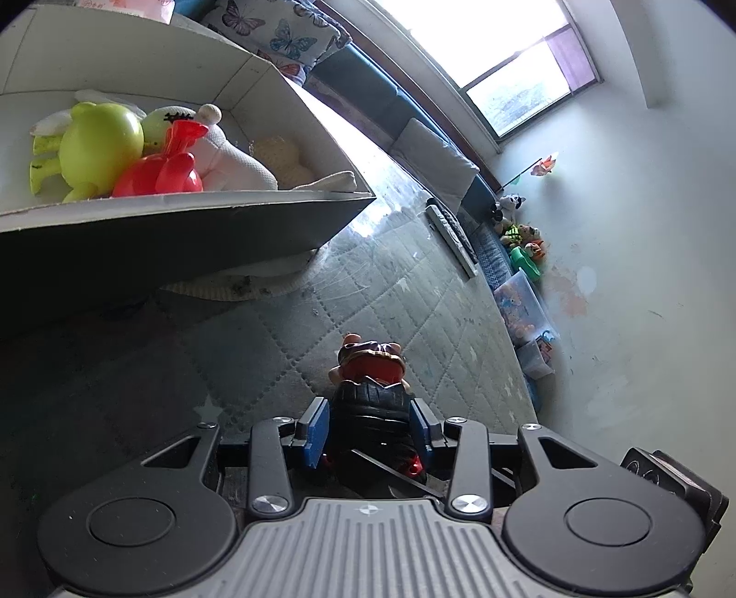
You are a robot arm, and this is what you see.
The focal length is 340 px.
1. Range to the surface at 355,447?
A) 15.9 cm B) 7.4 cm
A)
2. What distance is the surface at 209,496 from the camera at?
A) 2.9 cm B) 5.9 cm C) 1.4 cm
B)
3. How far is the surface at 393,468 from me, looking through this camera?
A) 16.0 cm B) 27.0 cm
A)
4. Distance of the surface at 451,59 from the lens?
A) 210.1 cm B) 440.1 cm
A)
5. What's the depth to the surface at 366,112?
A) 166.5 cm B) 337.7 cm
A)
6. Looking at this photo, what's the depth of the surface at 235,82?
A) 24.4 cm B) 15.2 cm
A)
